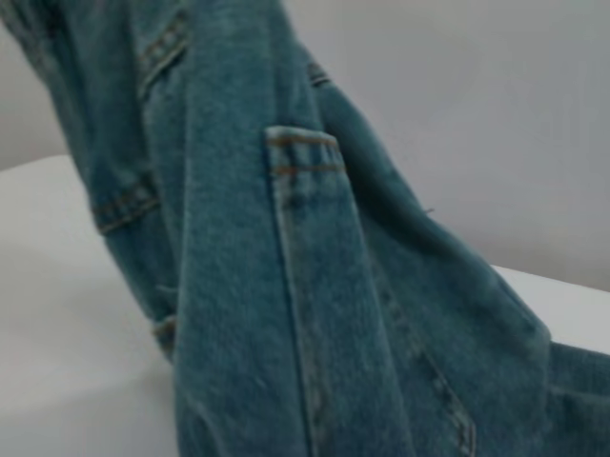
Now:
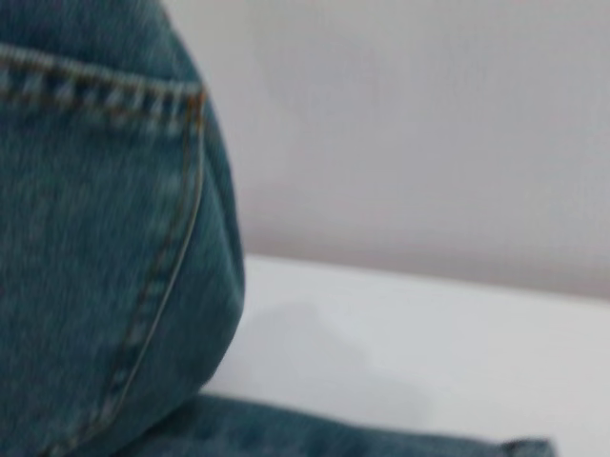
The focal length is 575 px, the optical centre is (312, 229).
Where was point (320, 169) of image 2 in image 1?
[485, 162]
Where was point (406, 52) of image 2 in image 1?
out of view
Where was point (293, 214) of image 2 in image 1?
[442, 205]
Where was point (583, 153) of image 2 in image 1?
out of view
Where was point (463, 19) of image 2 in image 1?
out of view
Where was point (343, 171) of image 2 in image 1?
[512, 166]
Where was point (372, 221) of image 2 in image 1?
[535, 222]
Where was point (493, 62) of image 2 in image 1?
out of view
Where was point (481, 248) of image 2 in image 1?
out of view
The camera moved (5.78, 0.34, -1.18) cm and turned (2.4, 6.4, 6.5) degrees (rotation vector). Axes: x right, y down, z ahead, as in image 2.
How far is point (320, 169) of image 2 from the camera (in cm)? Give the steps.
Same point in image 1: (485, 162)
Lens distortion: small
With the camera's turn undone = (485, 162) rotated by (-2.4, -6.4, -6.5) degrees = (409, 173)
Shift in x = 409 - 320 = 89 px
Pixels from centre = 409 - 312 = 97 px
Depth = (focal length * move right - pixels from centre * move ahead) / shift = (575 * 5.78 - 97 * (-1.18)) / 89 = (3323.5 - (-114.46)) / 89 = 3437.96 / 89 = 38.6 cm
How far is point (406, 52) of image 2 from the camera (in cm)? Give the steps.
Same point in image 1: out of view, so can't triangulate
Depth by eye: about 32.6 cm
